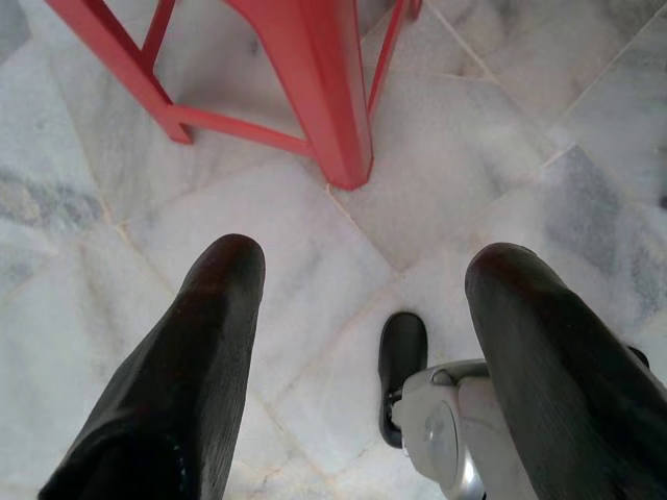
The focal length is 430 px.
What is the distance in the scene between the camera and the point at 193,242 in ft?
2.186

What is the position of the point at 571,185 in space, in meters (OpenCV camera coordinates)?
(0.356, -0.097, 0.624)

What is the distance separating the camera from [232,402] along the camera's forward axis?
0.249 ft

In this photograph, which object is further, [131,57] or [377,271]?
[377,271]

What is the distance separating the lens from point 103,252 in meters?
0.678

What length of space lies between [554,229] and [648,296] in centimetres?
16.4

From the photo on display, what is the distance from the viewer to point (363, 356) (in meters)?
0.630

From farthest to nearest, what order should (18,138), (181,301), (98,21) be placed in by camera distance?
(18,138)
(98,21)
(181,301)

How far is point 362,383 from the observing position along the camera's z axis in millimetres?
628

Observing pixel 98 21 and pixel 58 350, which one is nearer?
pixel 98 21

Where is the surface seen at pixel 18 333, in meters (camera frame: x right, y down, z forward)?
(-0.511, 0.135, 0.685)

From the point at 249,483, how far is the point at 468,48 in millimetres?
744

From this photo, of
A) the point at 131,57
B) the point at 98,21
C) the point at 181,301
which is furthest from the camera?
the point at 131,57

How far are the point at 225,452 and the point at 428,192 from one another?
0.602m

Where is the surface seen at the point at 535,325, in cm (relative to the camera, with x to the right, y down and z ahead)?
(3.5, 1.3, 7.3)

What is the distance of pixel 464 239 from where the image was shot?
0.630 metres

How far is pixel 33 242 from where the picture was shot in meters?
0.690

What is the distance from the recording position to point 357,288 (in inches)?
25.09

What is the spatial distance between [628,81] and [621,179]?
5.85 inches

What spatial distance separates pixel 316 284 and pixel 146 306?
0.273 m

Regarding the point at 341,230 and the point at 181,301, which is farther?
the point at 341,230

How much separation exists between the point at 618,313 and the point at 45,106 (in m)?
0.960

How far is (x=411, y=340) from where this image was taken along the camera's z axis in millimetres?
596
